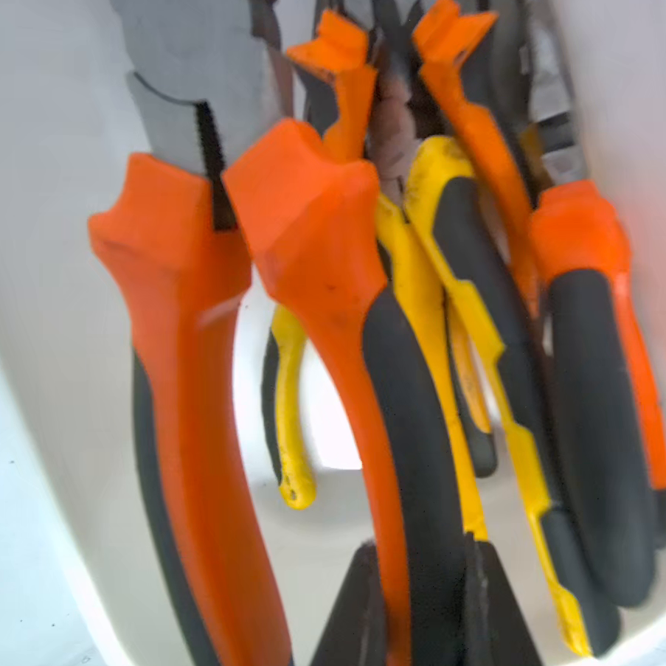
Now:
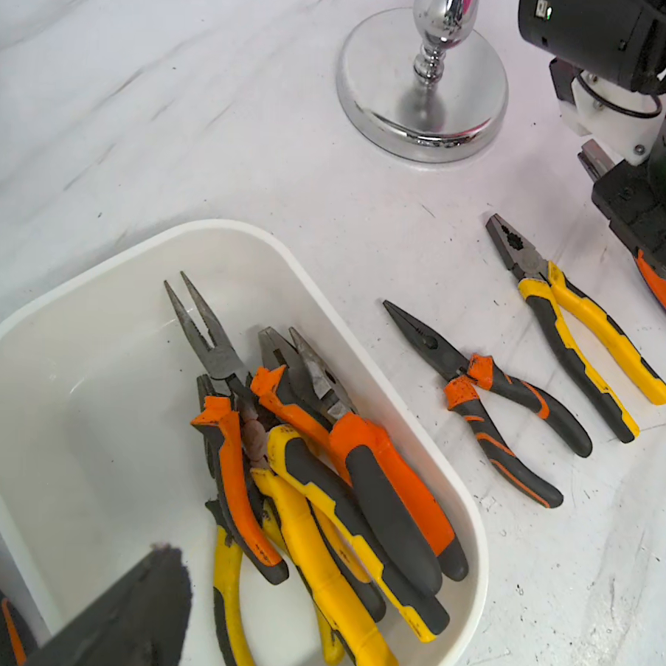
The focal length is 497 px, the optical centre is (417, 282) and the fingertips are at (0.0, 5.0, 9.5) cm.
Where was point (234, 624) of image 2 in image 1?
[288, 396]
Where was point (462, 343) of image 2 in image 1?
out of view
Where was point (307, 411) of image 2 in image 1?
[503, 133]
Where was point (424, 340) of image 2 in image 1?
out of view
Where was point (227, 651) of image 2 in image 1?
[270, 418]
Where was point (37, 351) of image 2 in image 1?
out of view
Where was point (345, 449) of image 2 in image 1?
[557, 259]
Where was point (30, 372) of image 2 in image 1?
out of view
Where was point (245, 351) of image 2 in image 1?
out of view
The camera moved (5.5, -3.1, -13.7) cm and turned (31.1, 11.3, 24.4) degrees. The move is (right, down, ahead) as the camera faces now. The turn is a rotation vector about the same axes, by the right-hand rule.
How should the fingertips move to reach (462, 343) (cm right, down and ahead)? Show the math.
Match in image 1: out of view, so can't triangulate
Estimated depth: about 34.2 cm
Right of the camera: about 3.1 cm
Down from the camera: about 3.9 cm
Offset = (right, down, depth) - fingertips = (3.1, 3.9, 34.2) - (0.0, 5.0, 9.5) = (3.1, -1.1, 24.7) cm
Between the fingers? no
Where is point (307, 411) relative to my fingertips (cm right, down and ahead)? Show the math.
Match in image 1: (503, 133)
Lens distortion: small
Corrected for the turn = (503, 133) rotated by (-31.1, -11.3, -24.4) degrees = (394, 402)
Parallax in x = 394 - 307 = 87 px
Pixels from centre = 394 - 417 = -23 px
Depth = (focal length * move right - pixels from centre * move ahead) / parallax = (497 * 5.5 - (-23) * (-13.7)) / 87 = (2733.5 - 315.1) / 87 = 2418.4 / 87 = 27.8 cm
Right of the camera: about -6.2 cm
Down from the camera: about 6.8 cm
Offset = (right, down, depth) - fingertips = (-6.2, 6.8, 27.8) - (0.0, 5.0, 9.5) = (-6.2, 1.8, 18.3) cm
Between the fingers? no
